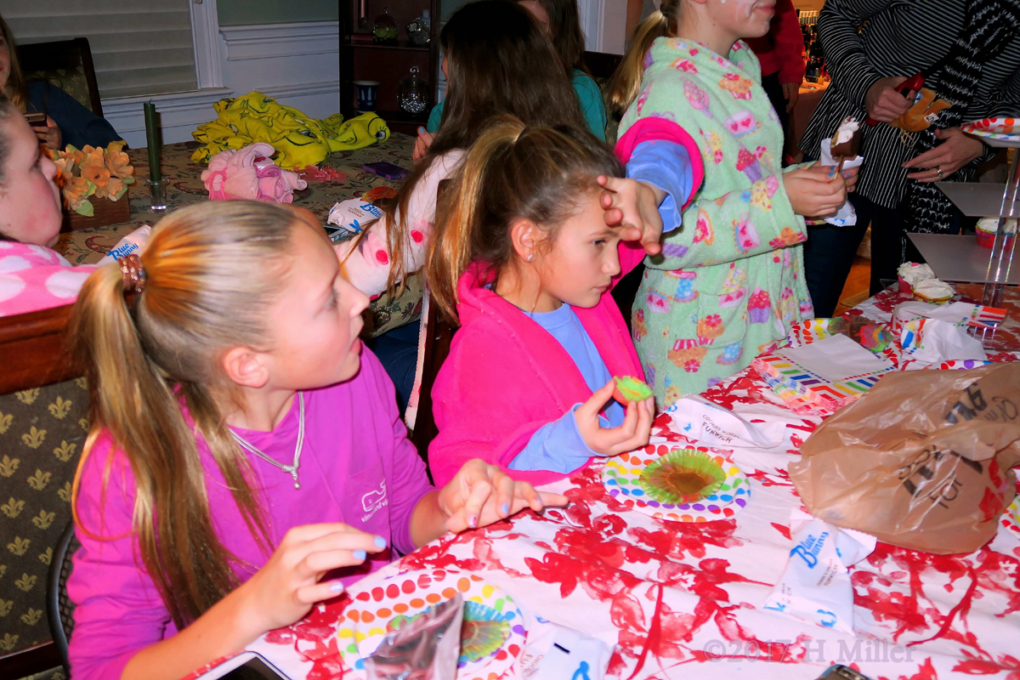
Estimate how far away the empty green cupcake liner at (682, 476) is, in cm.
109.7
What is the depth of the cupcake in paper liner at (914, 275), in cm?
171.4
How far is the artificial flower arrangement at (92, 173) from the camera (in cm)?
214.3
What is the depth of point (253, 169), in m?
2.314
